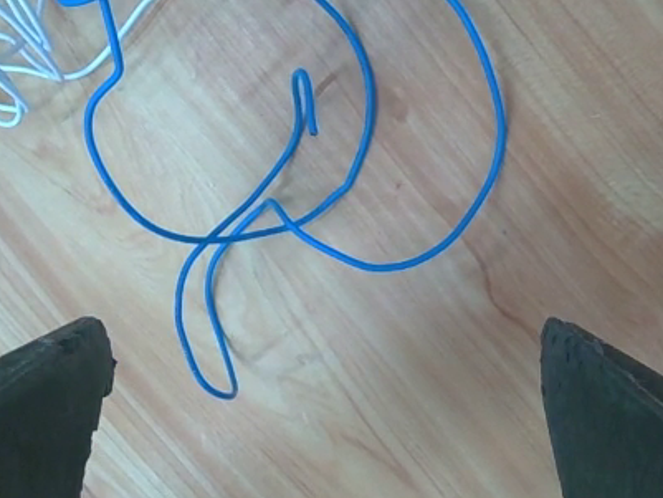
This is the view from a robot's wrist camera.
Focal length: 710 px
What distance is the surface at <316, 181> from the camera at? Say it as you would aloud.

Twenty centimetres

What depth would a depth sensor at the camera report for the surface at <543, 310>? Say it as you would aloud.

Nineteen centimetres

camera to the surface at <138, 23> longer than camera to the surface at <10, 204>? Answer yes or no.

No

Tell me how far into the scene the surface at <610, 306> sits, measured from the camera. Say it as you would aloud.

Eighteen centimetres

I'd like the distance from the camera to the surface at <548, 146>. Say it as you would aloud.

Eighteen centimetres

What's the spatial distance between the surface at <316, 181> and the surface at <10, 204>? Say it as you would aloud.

Eleven centimetres

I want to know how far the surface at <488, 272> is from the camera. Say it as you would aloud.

Nineteen centimetres

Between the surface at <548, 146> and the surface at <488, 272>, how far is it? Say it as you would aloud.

Four centimetres

